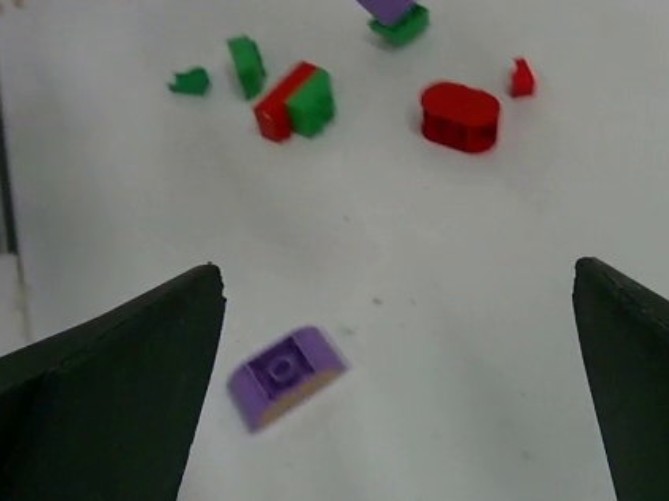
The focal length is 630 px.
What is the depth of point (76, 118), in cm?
51.8
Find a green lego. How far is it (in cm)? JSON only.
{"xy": [249, 67], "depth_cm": 50.8}
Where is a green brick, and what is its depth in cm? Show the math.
Position in the image: (309, 107)
Edges: (291, 128), (330, 89)
Span in the image = sqrt((330 - 291)**2 + (128 - 89)**2) = 55 px
Physical span ~ 4.3 cm
Depth = focal length * physical span / span in the image = 630 * 4.3 / 55 = 49.3 cm
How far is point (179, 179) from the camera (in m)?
0.474
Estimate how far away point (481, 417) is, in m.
0.355
